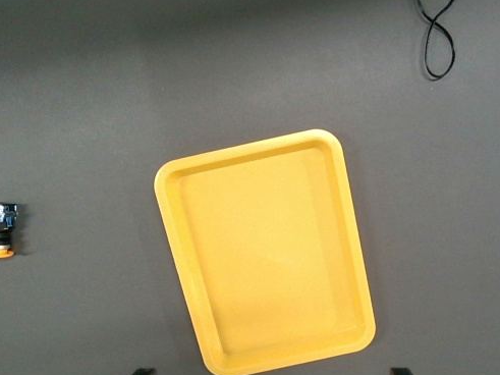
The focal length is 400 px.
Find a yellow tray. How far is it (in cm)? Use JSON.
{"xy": [181, 272], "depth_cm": 57.0}
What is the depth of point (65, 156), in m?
0.564
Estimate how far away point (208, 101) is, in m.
0.553
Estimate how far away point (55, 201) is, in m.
0.575
